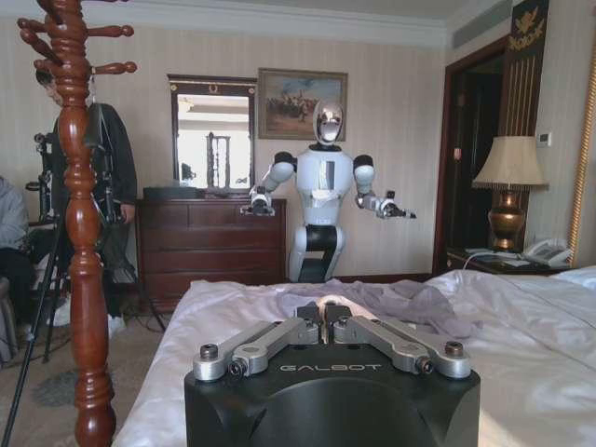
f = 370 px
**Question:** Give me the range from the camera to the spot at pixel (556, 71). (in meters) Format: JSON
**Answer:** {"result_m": 2.26}

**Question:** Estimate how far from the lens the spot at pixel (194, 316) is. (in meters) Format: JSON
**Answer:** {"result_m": 1.16}

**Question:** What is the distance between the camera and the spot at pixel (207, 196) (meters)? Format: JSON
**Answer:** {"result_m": 2.97}

